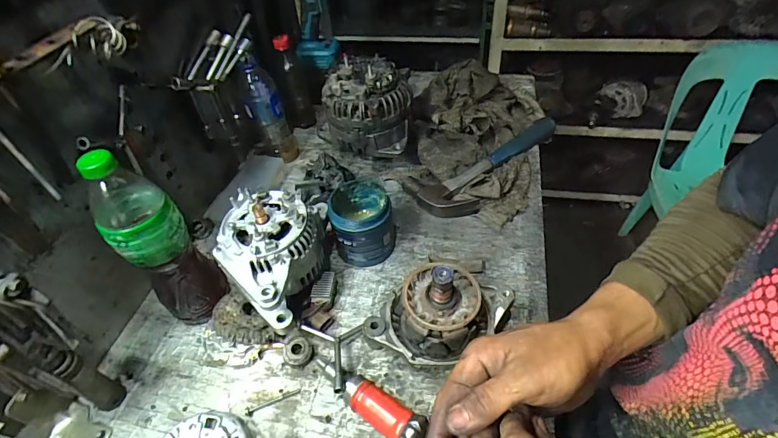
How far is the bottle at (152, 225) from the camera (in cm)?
48.5
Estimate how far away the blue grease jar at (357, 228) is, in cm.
60.6
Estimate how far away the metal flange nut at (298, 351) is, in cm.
51.7
